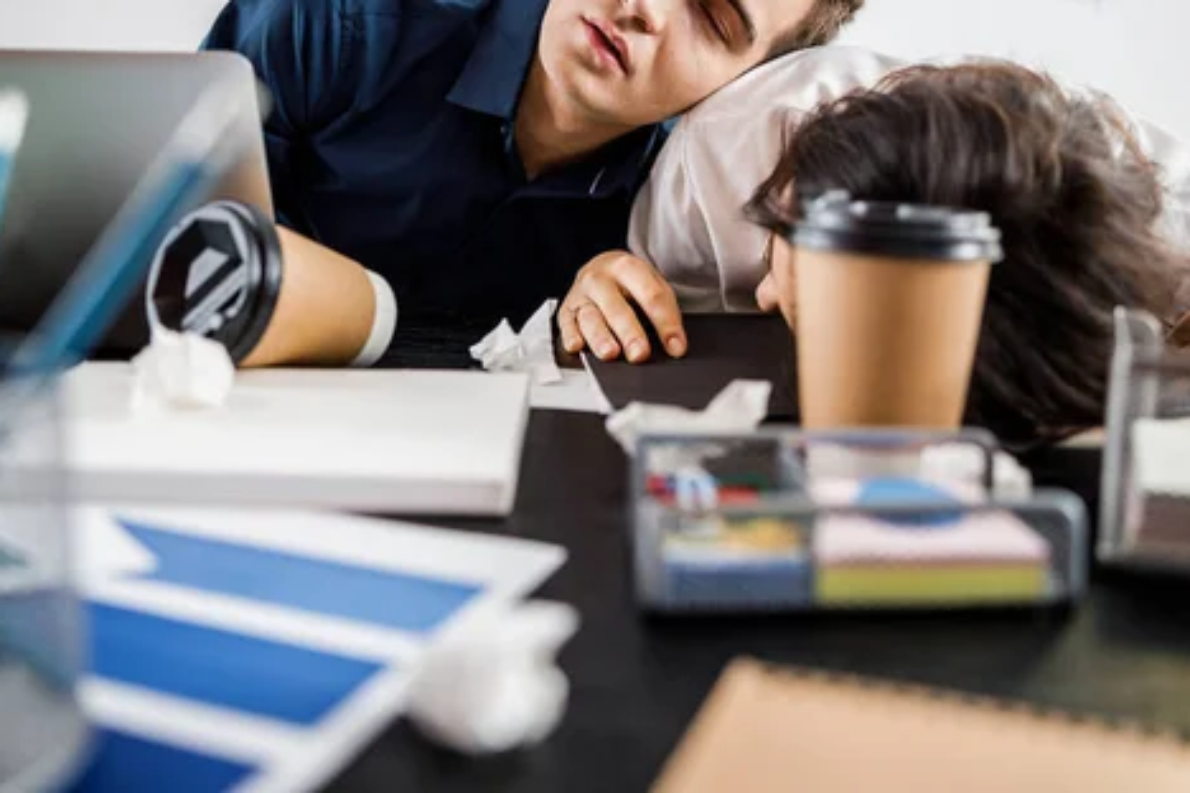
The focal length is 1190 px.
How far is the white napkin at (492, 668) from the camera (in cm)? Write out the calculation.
Edges: (408, 693), (568, 692)
True size ~ 3.9 cm
Apparent size = sqrt((568 - 408)**2 + (693 - 692)**2) = 160 px
Depth = focal length * true size / apparent size = 1190 * 3.9 / 160 = 29.0 cm
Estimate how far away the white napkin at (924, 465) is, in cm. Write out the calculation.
Edges: (807, 461), (1029, 473)
True size ~ 8.4 cm
Apparent size = sqrt((1029 - 807)**2 + (473 - 461)**2) = 222 px
Depth = focal length * true size / apparent size = 1190 * 8.4 / 222 = 45.0 cm
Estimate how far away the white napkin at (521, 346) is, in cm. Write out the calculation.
Edges: (469, 349), (554, 349)
True size ~ 5.4 cm
Apparent size = 554 - 469 = 85 px
Depth = focal length * true size / apparent size = 1190 * 5.4 / 85 = 75.6 cm
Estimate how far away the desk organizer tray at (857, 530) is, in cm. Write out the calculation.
Edges: (627, 519), (1087, 519)
True size ~ 14.4 cm
Apparent size = 1087 - 627 = 460 px
Depth = focal length * true size / apparent size = 1190 * 14.4 / 460 = 37.3 cm
